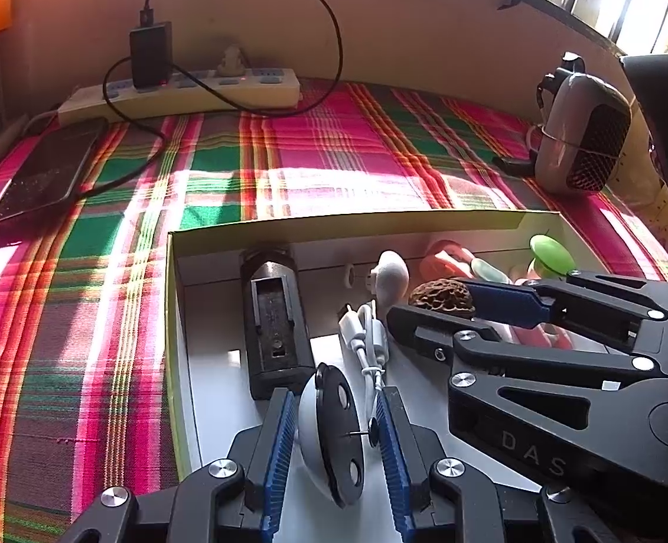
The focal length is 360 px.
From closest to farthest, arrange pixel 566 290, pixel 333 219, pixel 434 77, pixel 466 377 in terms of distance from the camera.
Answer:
pixel 466 377, pixel 566 290, pixel 333 219, pixel 434 77

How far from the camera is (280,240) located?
0.169 meters

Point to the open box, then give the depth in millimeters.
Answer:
(334, 220), 171 millimeters

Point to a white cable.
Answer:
[366, 345]

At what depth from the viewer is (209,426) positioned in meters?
0.125

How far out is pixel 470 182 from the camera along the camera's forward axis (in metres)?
0.293

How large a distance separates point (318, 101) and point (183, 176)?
201 millimetres

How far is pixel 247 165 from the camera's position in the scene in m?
0.255

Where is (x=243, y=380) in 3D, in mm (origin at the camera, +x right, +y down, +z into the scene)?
(-37, 44, 141)

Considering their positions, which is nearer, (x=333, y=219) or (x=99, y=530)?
(x=99, y=530)

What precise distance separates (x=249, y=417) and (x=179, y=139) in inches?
9.76

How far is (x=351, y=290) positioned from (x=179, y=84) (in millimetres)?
291

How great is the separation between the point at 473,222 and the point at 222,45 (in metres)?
0.385

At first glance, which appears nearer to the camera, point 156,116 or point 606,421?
point 606,421

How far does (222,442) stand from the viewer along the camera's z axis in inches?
4.76

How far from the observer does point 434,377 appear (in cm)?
15.6

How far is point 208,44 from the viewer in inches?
14.73

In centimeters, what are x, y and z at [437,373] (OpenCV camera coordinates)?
(4.8, 4.6, 15.8)

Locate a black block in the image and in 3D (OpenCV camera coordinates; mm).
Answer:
(272, 324), at (-24, 20, 138)

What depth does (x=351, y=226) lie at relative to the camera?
0.176m
